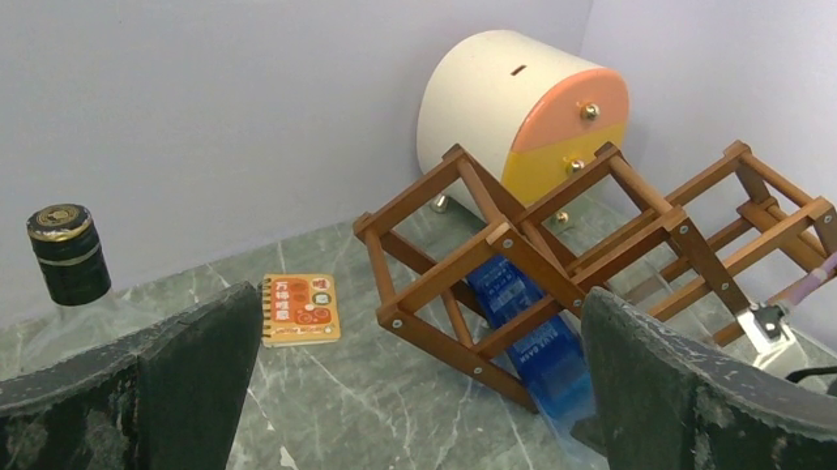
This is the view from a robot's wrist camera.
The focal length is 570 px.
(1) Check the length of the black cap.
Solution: 2.1 inches
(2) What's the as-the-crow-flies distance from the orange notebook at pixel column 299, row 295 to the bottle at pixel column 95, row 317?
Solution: 13.2 inches
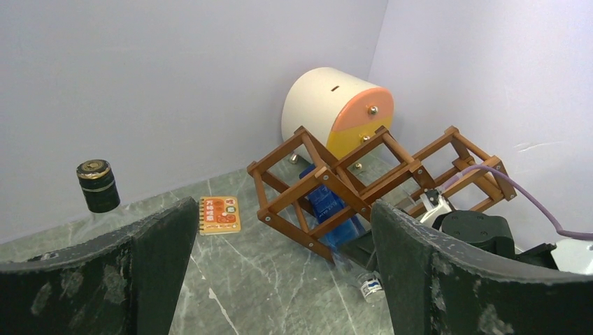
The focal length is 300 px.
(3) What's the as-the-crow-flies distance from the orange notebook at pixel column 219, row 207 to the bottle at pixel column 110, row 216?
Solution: 13.3 inches
